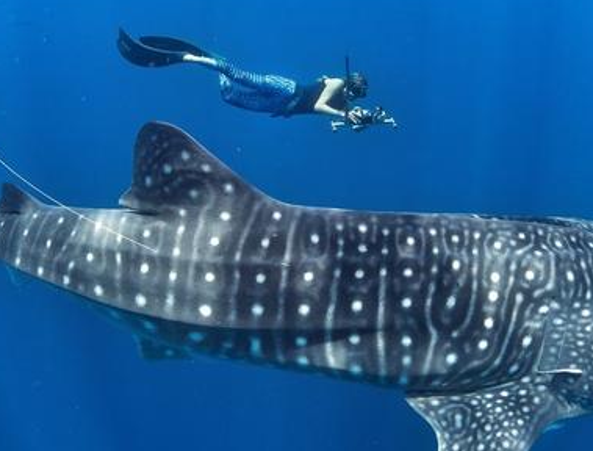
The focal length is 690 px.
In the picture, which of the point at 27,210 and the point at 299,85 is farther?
the point at 299,85

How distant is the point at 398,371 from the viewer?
448 cm

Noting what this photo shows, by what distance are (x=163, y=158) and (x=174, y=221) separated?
41 cm

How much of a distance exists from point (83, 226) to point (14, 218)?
2.29 feet

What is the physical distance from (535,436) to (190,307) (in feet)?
7.91

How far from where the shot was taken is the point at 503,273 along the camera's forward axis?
4452 millimetres

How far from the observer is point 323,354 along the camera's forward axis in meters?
4.48

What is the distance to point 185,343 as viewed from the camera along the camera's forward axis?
4762 mm

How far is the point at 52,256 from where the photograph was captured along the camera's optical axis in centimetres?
482

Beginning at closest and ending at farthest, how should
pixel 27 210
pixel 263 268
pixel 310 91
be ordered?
pixel 263 268 → pixel 27 210 → pixel 310 91

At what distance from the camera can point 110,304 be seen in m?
4.64

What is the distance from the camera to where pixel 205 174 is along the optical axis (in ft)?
14.6

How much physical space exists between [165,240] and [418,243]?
5.38 ft

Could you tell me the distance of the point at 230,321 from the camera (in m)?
4.39

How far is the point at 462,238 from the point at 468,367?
84 centimetres

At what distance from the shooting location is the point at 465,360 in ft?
14.6

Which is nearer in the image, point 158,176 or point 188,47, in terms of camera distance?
point 158,176

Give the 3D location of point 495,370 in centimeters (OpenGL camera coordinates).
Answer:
(131, -95, -451)

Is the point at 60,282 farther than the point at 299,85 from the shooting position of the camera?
No

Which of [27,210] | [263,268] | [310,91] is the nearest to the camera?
[263,268]

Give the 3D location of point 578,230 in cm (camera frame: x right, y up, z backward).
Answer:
(201, -4, -488)

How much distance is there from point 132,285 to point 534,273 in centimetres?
264

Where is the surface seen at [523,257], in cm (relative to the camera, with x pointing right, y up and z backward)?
(150, -21, -452)
